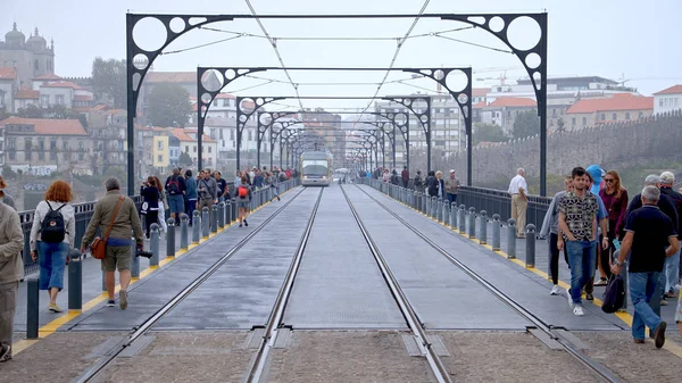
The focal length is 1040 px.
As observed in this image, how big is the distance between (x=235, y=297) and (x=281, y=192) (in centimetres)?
5588

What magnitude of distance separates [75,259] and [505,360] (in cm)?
555

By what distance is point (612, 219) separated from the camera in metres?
13.5

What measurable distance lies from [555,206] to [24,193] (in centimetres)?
5821

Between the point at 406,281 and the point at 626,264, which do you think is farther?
the point at 406,281

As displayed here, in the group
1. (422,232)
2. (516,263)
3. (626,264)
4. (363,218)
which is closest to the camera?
(626,264)

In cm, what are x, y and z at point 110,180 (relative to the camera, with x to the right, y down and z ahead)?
(-277, -14, 1247)

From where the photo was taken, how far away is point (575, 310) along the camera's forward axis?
12.0 metres

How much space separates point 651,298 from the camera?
34.5 feet

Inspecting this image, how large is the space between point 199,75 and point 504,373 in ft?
94.4

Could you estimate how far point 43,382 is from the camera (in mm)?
8438

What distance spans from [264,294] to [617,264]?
543 centimetres

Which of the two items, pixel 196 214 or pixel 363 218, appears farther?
pixel 363 218

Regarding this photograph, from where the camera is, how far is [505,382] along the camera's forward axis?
8312mm

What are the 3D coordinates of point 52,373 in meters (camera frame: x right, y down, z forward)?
(-2.44, 1.54, 8.79)

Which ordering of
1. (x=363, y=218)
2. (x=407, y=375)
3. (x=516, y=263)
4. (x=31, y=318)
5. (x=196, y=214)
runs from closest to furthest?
(x=407, y=375) → (x=31, y=318) → (x=516, y=263) → (x=196, y=214) → (x=363, y=218)

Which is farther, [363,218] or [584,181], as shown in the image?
[363,218]

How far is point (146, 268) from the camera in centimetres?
1775

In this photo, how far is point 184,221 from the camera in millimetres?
21672

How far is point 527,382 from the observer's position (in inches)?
327

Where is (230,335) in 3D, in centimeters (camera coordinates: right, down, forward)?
(-114, 148, 1063)

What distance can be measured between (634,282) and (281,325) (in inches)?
146

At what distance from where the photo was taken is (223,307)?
1282 cm
